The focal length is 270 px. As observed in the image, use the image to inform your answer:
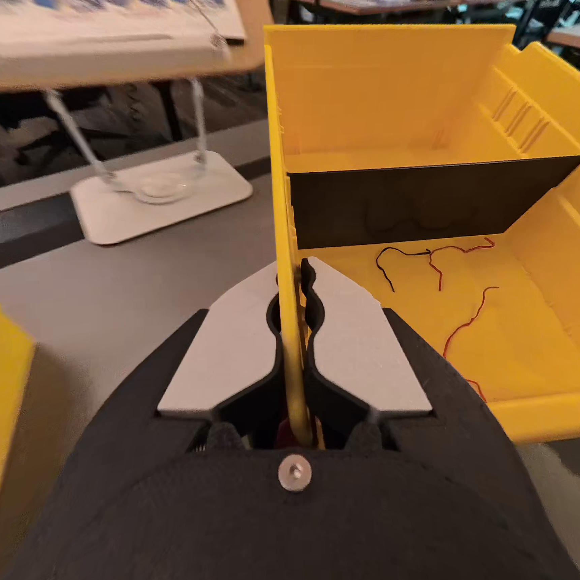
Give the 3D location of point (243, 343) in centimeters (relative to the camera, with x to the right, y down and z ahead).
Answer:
(-1.4, 1.6, 8.1)

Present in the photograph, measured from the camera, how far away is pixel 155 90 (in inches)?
102.50

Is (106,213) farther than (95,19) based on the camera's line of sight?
Yes

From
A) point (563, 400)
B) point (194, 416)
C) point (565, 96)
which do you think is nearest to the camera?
point (194, 416)

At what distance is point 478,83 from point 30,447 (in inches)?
18.96

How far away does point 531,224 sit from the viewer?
20.4 cm

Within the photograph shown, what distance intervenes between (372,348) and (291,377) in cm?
3.0

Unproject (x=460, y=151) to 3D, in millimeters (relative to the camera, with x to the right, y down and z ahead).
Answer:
(174, -141, 271)

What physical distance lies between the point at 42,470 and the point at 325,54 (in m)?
0.384

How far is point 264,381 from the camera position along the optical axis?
70 mm

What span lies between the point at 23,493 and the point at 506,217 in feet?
1.339

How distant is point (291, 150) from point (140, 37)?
174 mm

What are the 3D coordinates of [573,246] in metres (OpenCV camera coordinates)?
(0.190, -0.029, 0.178)

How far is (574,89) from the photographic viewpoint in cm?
17.4

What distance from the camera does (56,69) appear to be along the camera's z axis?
0.242m

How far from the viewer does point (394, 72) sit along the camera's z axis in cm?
23.5

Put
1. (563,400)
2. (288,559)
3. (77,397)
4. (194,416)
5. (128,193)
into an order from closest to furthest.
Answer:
1. (288,559)
2. (194,416)
3. (563,400)
4. (77,397)
5. (128,193)

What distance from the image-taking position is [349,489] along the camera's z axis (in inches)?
1.86

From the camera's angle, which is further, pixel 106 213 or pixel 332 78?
pixel 106 213

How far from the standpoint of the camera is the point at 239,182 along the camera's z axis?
1.395 ft

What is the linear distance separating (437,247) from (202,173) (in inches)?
14.62

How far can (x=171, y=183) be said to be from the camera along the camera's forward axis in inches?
16.12

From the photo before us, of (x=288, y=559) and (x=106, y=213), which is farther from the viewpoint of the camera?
(x=106, y=213)
